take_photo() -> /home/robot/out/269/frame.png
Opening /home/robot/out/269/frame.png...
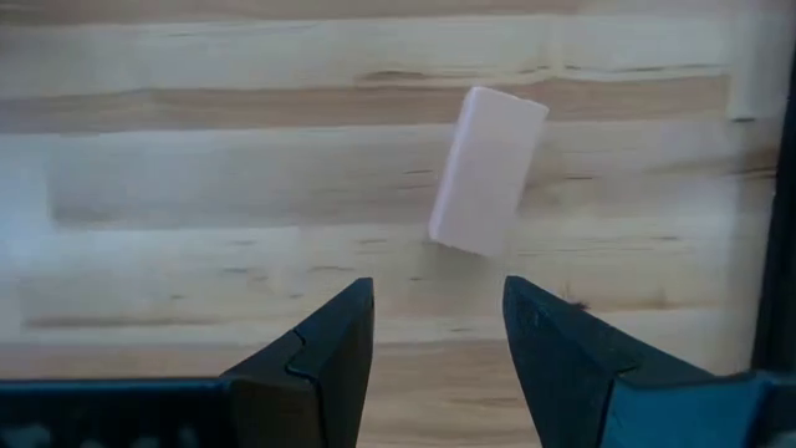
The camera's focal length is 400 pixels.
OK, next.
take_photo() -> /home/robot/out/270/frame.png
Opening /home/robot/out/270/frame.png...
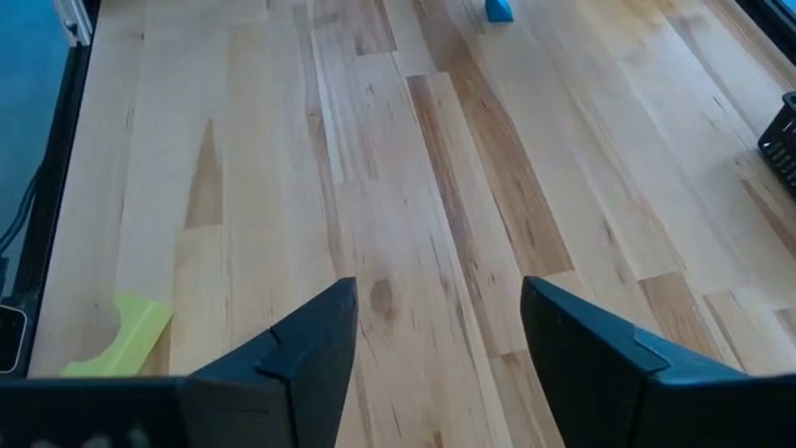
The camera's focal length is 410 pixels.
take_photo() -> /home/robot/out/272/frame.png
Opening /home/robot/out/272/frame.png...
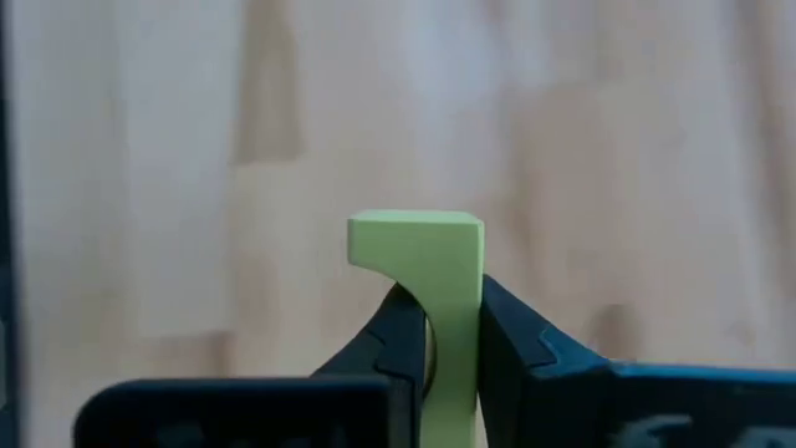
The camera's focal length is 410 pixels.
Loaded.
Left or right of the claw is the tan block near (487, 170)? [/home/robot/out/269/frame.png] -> Right
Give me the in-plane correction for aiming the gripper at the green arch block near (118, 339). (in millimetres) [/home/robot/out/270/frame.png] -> Left by 199 millimetres; down by 106 millimetres
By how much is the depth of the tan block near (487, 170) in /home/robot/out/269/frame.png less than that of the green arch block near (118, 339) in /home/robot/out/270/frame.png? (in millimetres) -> 109 millimetres
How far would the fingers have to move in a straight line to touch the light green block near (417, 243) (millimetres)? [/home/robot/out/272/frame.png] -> Around 28 millimetres
